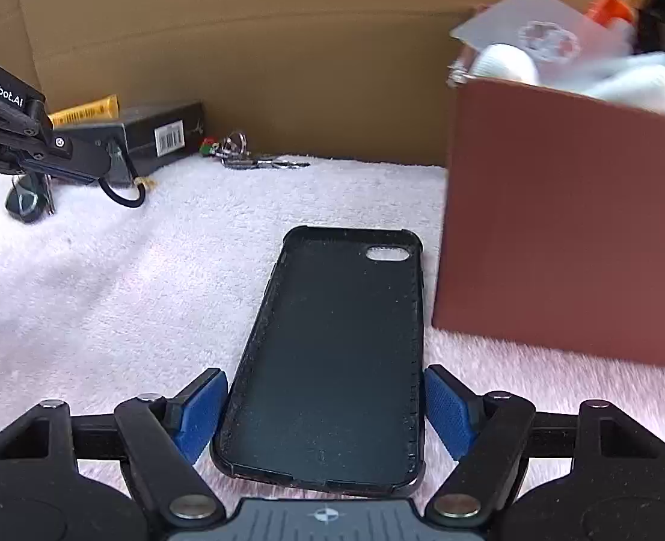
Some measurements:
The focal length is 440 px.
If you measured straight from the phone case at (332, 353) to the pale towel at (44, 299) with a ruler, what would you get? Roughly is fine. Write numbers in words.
Seventeen centimetres
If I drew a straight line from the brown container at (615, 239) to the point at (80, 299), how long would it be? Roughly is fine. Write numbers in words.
Twenty-five centimetres
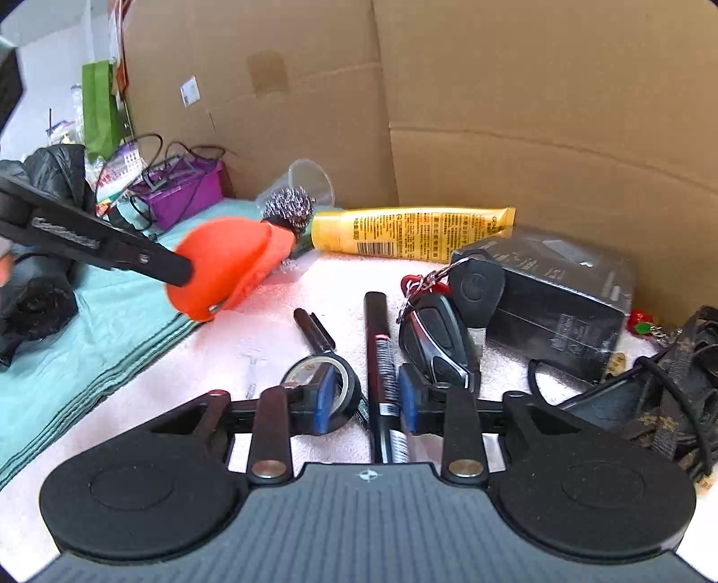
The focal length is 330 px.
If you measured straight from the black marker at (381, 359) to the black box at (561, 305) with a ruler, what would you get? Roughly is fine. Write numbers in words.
Nine centimetres
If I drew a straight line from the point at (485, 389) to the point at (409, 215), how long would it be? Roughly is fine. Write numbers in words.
Fourteen centimetres
